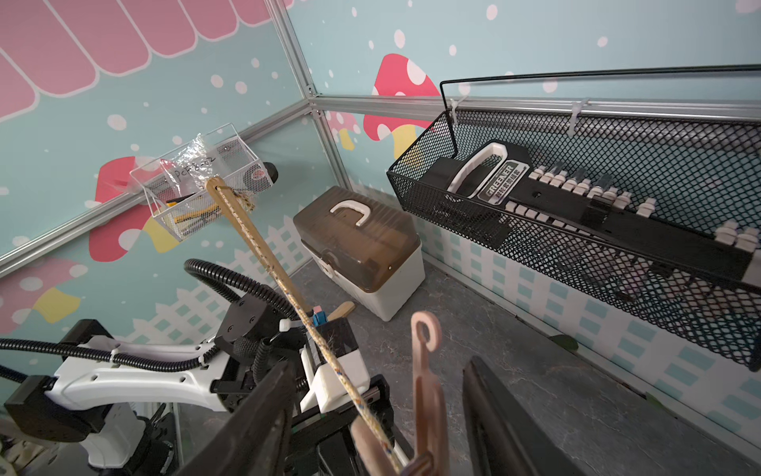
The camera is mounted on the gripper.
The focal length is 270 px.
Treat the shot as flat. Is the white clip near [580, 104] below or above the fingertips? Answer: above
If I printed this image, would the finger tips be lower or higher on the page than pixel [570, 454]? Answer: higher
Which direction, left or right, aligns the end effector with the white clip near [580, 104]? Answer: right
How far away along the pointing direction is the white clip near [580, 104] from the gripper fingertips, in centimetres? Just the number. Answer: 27.3
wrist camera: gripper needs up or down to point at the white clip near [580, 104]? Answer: up
